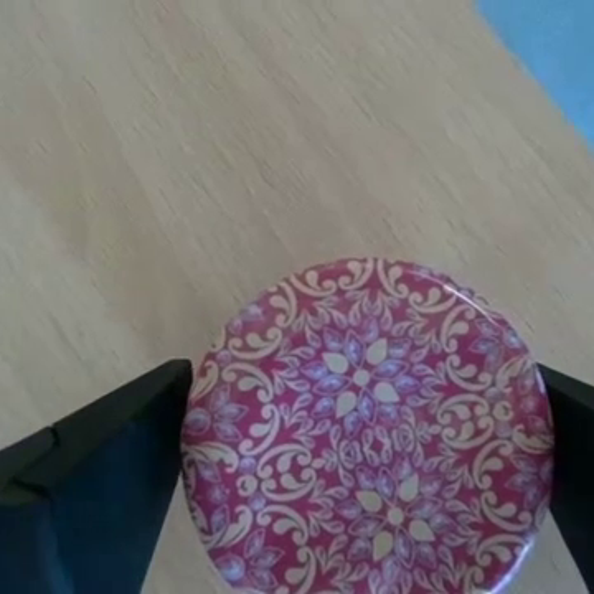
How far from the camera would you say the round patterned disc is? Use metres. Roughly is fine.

0.09 meters.

